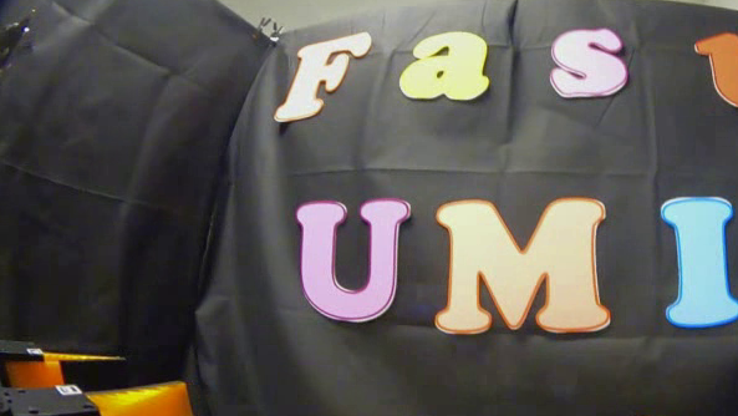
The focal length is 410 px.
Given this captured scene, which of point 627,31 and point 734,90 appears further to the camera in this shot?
point 627,31

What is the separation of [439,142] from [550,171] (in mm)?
269

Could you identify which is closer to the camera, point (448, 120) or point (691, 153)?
point (691, 153)

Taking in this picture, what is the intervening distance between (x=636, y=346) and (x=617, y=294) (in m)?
0.131

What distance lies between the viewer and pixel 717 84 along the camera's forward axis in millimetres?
712

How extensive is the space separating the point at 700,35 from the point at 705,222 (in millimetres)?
645

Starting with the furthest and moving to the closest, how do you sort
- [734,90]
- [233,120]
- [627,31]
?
[233,120], [627,31], [734,90]

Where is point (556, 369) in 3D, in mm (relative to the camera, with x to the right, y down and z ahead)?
(362, 365, 698)

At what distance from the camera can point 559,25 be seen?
943 millimetres

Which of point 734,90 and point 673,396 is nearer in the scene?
point 673,396

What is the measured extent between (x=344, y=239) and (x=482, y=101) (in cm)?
49.2

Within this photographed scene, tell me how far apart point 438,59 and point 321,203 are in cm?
51.3

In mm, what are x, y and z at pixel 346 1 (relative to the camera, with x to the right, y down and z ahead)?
(-315, -1659, 2641)

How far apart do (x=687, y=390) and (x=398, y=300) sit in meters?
0.667

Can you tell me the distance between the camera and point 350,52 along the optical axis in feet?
3.711

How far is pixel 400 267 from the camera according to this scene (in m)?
0.903

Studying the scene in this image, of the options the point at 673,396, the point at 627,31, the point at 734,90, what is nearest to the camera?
the point at 673,396

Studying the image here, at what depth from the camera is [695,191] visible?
0.665 meters

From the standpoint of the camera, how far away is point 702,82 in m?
0.729

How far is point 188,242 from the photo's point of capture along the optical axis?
110.9cm

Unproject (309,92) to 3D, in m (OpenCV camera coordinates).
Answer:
(-0.191, -0.368, 1.134)

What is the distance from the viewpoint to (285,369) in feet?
3.209

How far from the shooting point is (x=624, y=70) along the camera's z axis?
82.6 centimetres
